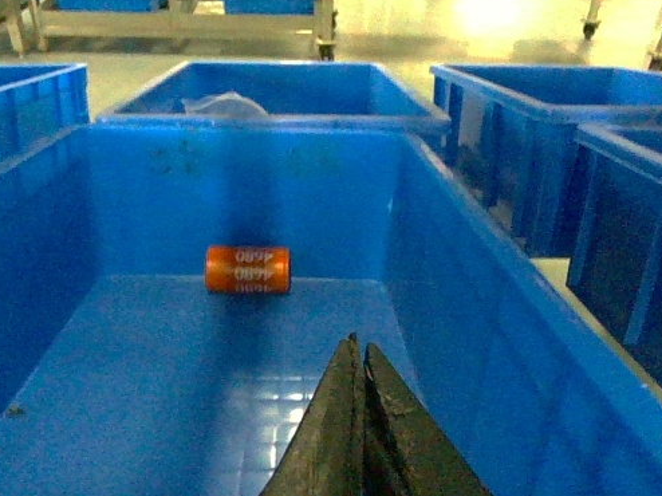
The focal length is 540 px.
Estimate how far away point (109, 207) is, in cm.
52.3
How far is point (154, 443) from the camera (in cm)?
36.2
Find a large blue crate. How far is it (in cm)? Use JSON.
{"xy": [641, 272], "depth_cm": 43.6}
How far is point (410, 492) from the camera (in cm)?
6.6
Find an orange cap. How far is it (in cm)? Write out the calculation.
Position in the image: (236, 270)
Endpoints: (205, 269), (290, 269)
Size in the image = 290 - 205 = 85 px
Real size ≈ 7.9 cm
Depth = focal length * real size / size in the image = 540 * 7.9 / 85 = 50.2 cm
